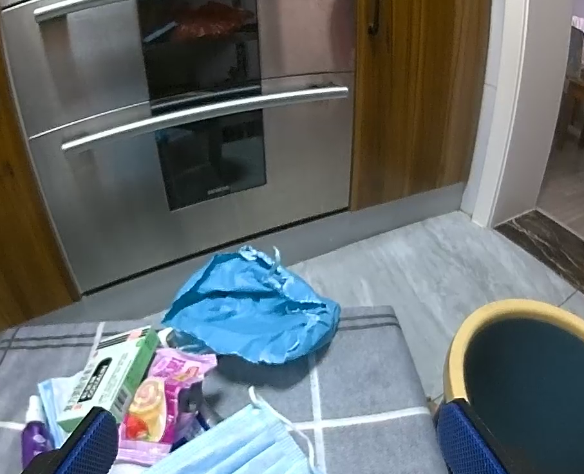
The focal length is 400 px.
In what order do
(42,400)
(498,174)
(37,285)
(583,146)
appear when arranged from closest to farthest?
(42,400), (37,285), (498,174), (583,146)

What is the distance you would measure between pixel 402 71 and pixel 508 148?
1.219ft

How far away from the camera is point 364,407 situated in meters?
0.34

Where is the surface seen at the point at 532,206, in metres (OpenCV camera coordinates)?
(0.782, -0.126, 1.130)

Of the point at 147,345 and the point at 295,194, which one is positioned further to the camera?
the point at 295,194

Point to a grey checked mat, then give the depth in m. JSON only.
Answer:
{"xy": [362, 401], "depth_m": 0.342}

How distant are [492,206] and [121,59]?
3.128 feet

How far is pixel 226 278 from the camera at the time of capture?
1.451 ft

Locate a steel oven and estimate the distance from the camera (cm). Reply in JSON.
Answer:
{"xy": [188, 130], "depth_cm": 62.1}

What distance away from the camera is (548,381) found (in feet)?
1.32

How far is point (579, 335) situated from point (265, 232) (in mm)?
601

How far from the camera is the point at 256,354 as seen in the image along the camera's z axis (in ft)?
1.09

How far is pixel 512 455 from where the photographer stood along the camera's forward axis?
0.232 ft

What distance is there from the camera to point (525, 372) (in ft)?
1.38

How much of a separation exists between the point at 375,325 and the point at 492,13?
0.87m

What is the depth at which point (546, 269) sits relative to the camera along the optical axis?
34.59 inches

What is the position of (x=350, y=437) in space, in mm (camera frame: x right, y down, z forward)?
(53, 172, 312)

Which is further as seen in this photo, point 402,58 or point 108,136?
point 402,58

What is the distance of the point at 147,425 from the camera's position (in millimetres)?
247

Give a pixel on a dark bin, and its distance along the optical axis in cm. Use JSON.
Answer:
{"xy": [546, 407], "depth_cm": 40.7}
